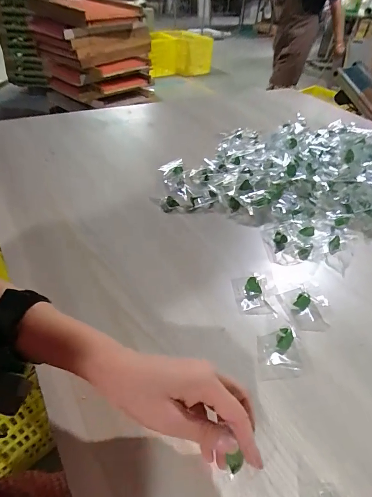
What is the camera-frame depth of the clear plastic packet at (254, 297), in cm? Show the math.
Edge pixels: (248, 276), (259, 315)
Physical size across the view ≈ 6.0 cm
Size in the image = √((259 - 248)² + (315 - 276)²) = 41 px
Focal length ≈ 310 px
Distance from the camera = focal length · physical size / size in the image = 310 · 6.0 / 41 = 45.4 cm
